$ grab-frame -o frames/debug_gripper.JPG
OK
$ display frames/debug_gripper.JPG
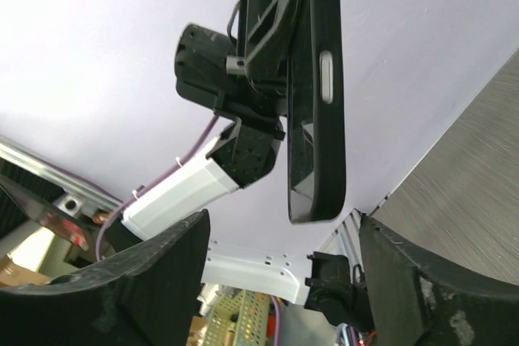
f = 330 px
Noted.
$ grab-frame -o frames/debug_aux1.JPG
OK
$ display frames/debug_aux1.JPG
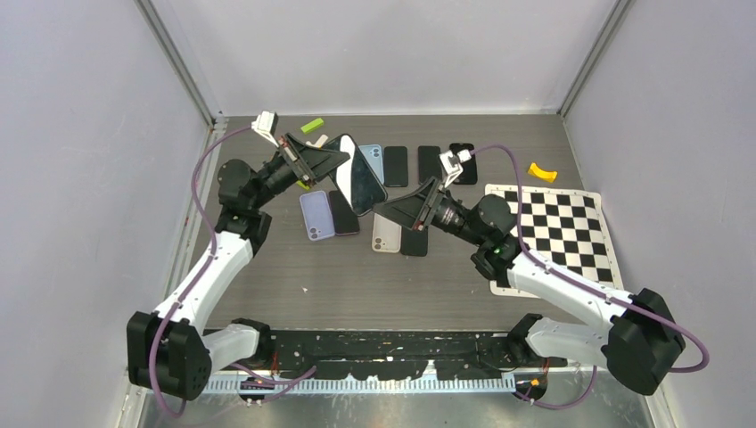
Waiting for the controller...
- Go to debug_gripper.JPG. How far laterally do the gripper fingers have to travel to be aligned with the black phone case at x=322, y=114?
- Right: 0.015 m.
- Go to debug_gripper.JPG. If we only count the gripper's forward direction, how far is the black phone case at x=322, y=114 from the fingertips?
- 0.015 m.
